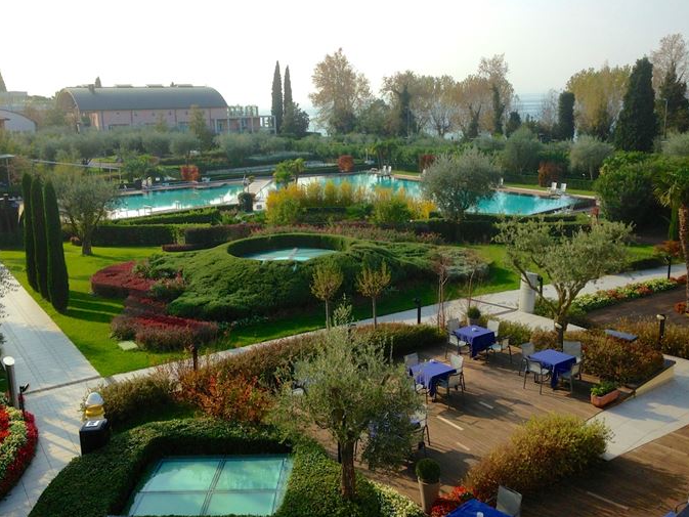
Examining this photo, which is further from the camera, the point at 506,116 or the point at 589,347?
the point at 506,116

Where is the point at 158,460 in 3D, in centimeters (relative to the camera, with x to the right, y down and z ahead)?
(-294, 318, 971)

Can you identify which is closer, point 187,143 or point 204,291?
point 204,291

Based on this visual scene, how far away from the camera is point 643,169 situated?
2667cm

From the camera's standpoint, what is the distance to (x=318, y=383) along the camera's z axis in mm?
7564

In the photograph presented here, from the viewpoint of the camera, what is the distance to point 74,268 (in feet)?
79.1

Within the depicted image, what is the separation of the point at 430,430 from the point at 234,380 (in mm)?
3766

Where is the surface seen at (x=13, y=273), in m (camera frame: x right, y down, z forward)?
(-12.63, 0.59, 23.27)

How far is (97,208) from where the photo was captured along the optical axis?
26.1 metres

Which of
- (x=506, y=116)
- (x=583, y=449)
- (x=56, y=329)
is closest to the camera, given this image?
(x=583, y=449)

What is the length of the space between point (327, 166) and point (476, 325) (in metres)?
44.5

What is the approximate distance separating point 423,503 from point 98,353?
32.0ft

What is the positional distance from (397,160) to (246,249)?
37268mm

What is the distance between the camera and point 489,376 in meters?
13.3

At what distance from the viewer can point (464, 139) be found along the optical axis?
201ft

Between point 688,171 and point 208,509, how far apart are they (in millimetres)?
16624

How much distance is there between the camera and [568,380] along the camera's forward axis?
12.7 m

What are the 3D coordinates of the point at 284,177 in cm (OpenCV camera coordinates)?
(-408, -545, 4139)

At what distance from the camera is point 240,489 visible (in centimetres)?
885

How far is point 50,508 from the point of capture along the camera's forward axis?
8.04 meters

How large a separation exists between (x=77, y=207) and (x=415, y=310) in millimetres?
15880

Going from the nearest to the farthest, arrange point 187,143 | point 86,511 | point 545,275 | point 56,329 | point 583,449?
point 86,511
point 583,449
point 56,329
point 545,275
point 187,143

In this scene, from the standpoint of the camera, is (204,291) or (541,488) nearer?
(541,488)
